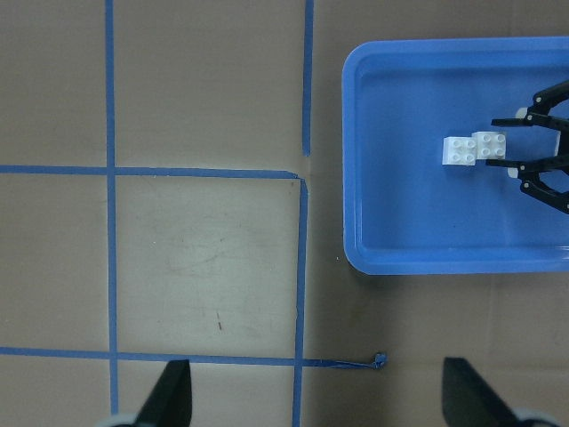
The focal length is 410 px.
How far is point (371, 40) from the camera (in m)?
0.49
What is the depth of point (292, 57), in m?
0.49
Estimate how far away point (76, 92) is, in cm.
50.1
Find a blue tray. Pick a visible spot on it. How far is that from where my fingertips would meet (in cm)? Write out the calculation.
Where the fingertips would meet: at (318, 362), depth ≈ 16.0 cm
Blue tray: at (420, 215), depth ≈ 50.4 cm
Forward = object depth − fingertip depth = 50.4 − 16.0 = 34.4 cm
Right of the fingertips ≈ 15.0 cm
Down from the fingertips ≈ -5.5 cm
Total distance = √(forward² + right² + down²) = √(34.4² + 15.0² + (-5.5)²) = 37.9 cm
